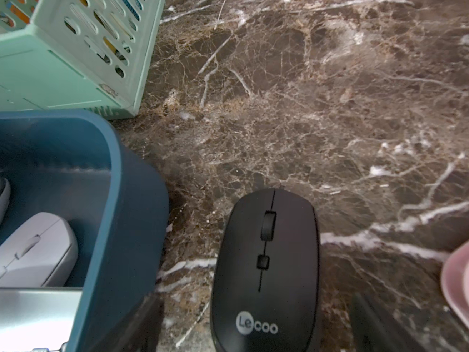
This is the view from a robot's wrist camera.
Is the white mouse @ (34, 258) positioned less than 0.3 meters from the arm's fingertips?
yep
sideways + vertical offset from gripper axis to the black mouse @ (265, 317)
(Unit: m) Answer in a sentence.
To center the black mouse @ (265, 317) on the tool axis, the gripper moves 0.006 meters to the right and 0.021 meters down.
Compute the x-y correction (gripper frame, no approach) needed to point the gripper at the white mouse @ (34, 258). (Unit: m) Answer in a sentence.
The gripper should go 0.153 meters to the left and 0.038 meters down.
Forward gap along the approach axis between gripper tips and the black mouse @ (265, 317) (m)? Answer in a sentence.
Projected onto the approach axis, the distance from the fingertips to the black mouse @ (265, 317) comes to 0.011 meters.
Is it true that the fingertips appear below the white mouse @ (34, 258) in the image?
Yep.
